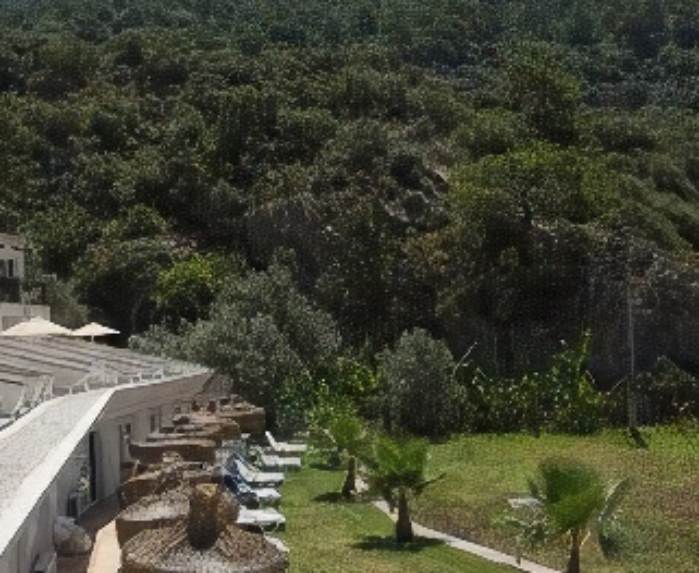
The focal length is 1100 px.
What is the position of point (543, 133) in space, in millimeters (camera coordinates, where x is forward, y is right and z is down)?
(69161, 11486, -9173)

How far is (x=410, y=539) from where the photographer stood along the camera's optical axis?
24.7 m

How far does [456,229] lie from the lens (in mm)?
57300

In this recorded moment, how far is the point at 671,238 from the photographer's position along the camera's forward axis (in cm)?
6057

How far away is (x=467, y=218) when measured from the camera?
57.0 meters

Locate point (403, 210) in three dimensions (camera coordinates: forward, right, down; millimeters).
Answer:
(60447, 2782, -4075)

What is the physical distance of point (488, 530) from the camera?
26251 millimetres

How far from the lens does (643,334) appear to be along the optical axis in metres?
54.4

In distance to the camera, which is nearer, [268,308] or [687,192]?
[268,308]

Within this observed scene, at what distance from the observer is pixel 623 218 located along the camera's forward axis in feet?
195

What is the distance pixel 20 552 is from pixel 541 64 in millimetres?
57975

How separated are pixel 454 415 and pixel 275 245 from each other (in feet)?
61.1

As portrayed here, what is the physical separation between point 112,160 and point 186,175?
5087 mm

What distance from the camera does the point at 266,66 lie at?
73.0 metres

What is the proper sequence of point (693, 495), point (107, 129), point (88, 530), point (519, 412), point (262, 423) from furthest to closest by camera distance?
point (107, 129), point (519, 412), point (262, 423), point (693, 495), point (88, 530)

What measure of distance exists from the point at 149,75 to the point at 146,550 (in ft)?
204

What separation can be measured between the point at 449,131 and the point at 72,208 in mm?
23269

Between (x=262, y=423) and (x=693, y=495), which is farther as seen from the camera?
(x=262, y=423)

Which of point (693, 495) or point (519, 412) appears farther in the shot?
point (519, 412)

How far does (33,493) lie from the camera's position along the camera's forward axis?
9650 millimetres

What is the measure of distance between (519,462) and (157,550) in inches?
980

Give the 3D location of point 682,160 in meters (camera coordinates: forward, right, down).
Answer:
(69.52, 19.66, -7.49)

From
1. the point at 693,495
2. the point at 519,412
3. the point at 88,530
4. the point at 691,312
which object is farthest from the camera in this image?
the point at 691,312
